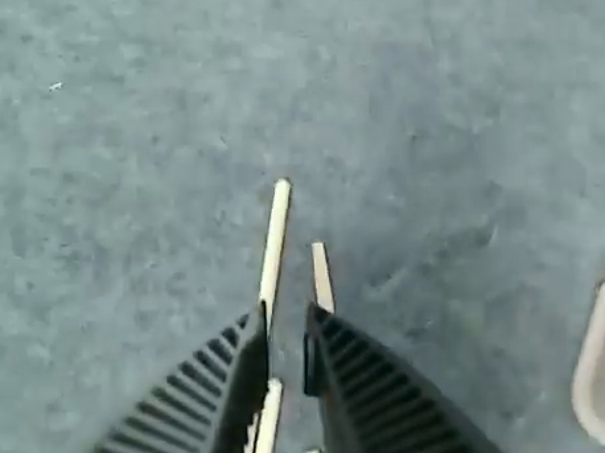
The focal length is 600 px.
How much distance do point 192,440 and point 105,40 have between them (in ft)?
0.612

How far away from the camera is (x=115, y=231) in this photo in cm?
21.6

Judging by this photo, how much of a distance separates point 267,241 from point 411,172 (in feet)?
0.201

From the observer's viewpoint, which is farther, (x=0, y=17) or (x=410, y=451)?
(x=0, y=17)

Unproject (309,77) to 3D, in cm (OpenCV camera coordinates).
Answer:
(0.3, -5.8, 23.3)

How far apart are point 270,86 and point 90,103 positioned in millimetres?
67

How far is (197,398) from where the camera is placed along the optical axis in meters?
0.097

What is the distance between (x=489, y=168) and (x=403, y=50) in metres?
0.059

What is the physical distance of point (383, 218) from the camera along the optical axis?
8.67 inches

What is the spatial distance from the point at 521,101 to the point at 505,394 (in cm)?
11.8

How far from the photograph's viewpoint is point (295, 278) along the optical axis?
214 millimetres

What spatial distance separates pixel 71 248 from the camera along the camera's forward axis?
21.3 cm

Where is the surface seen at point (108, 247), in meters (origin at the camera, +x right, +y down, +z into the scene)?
(-0.068, 0.008, 0.214)

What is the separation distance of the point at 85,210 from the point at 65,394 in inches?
2.49

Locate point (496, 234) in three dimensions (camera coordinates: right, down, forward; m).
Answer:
(0.074, 0.003, 0.224)

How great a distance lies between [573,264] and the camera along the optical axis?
0.741 feet

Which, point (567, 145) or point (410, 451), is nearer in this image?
point (410, 451)

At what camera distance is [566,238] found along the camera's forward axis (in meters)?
0.228

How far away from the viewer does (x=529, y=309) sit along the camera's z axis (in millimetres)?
219

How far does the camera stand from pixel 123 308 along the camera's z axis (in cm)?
20.8

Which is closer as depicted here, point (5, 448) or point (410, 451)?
point (410, 451)
